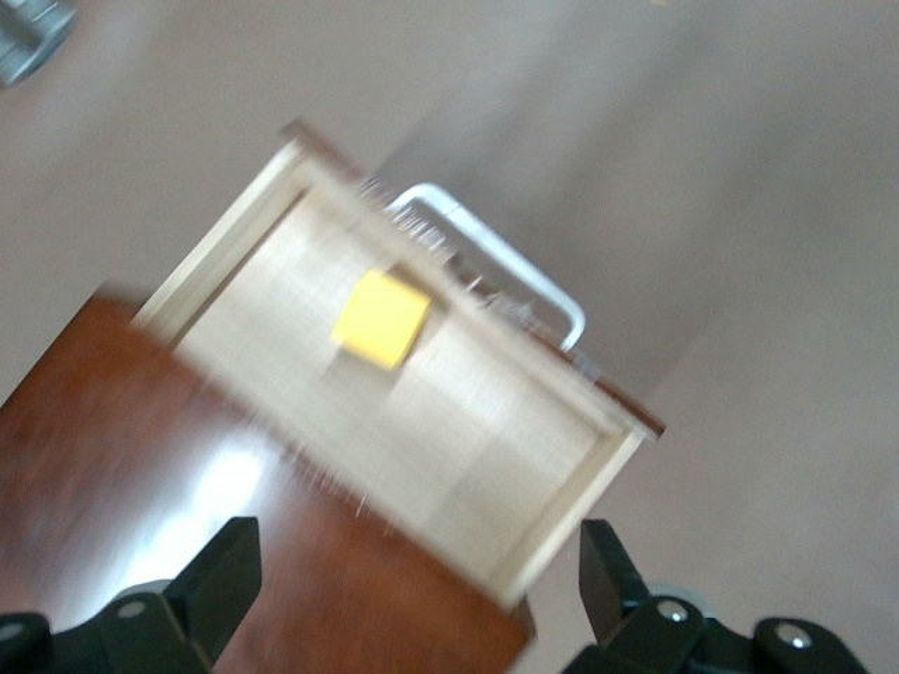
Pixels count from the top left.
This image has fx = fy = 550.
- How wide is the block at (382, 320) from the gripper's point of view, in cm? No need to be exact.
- Close to 6 cm.
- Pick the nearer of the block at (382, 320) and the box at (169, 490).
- The box is in front.
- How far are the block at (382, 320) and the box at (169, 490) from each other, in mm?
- roughly 181 mm
